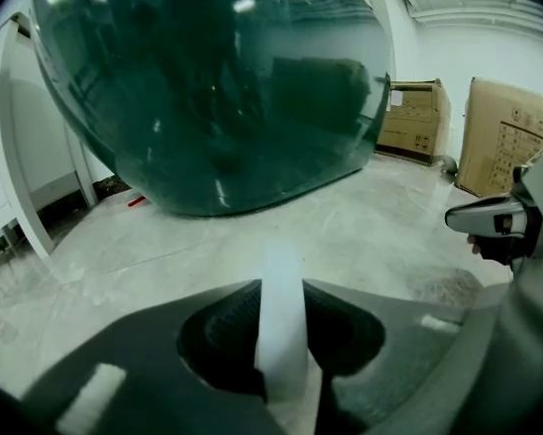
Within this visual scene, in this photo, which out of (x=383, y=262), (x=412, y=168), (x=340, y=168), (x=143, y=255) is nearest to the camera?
(x=383, y=262)

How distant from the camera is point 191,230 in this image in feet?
0.880

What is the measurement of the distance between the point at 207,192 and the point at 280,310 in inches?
7.88

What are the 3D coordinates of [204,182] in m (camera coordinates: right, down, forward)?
(-0.105, -0.053, 0.219)

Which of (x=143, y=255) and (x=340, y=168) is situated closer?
(x=143, y=255)

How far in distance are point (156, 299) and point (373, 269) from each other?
0.271 meters

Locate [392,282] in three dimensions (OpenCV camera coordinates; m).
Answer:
(0.146, 0.082, 0.145)

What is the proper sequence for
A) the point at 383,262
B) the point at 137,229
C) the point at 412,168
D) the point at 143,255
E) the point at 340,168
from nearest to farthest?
the point at 383,262 → the point at 143,255 → the point at 137,229 → the point at 340,168 → the point at 412,168

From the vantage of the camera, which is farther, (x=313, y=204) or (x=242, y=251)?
(x=313, y=204)

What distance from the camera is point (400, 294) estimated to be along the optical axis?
13.0 cm

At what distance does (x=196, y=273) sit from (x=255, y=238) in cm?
10.2

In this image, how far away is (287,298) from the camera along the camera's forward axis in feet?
0.495

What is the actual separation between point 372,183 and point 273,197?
0.338 m

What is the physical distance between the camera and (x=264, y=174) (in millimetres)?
246

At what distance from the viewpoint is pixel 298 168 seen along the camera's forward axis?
0.909ft

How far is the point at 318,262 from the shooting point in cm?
19.0

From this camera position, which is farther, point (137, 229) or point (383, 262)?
point (137, 229)

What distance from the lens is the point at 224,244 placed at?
0.233 metres

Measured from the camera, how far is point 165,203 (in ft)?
0.830

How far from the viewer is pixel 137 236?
0.255 metres

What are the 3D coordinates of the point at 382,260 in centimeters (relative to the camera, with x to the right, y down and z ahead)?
(15.3, 6.1, 17.6)

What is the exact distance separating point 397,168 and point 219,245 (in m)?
0.793

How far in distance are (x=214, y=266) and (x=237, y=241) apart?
55 mm
